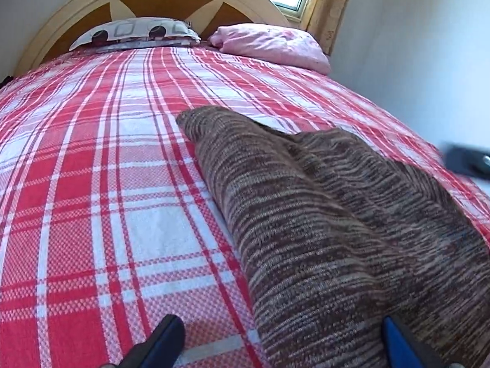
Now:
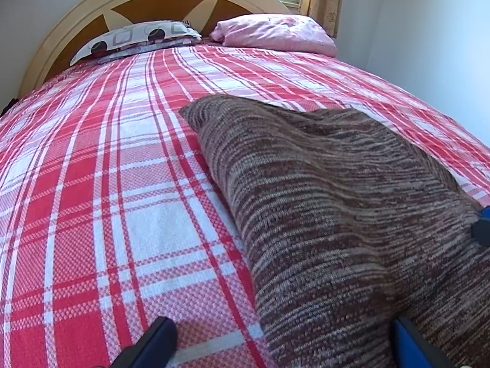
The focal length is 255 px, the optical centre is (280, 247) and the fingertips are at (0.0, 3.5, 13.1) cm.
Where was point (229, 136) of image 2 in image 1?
[224, 155]
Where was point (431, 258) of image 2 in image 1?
[416, 274]
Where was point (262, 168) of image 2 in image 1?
[255, 187]
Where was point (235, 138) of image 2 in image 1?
[230, 156]
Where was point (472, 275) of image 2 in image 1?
[449, 294]
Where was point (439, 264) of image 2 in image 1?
[421, 281]
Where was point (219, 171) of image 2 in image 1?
[215, 187]
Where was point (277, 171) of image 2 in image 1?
[269, 189]
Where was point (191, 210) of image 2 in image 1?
[190, 217]
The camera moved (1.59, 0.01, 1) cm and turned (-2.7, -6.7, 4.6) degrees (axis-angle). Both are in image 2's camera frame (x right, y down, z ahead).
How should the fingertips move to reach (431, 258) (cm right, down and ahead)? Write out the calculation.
In image 1: (416, 274)
Lens distortion: too large to triangulate
Depth ~ 13.3 cm
Right of the camera ~ 9.0 cm
Down from the camera ~ 0.7 cm
Offset = (right, down, depth) - fingertips = (9.0, 0.7, 13.3) - (0.0, 3.5, 13.1) = (9.0, -2.8, 0.2) cm
Would the fingertips close on that exact spot? no
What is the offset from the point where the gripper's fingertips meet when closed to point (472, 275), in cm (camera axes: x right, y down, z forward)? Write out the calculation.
In image 1: (449, 294)
Lens distortion: too large to triangulate
Depth ~ 13.0 cm
Right of the camera ~ 12.4 cm
Down from the camera ~ 1.8 cm
Offset = (right, down, depth) - fingertips = (12.4, 1.8, 13.0) - (0.0, 3.5, 13.1) = (12.4, -1.7, -0.1) cm
Would the fingertips close on that exact spot? no
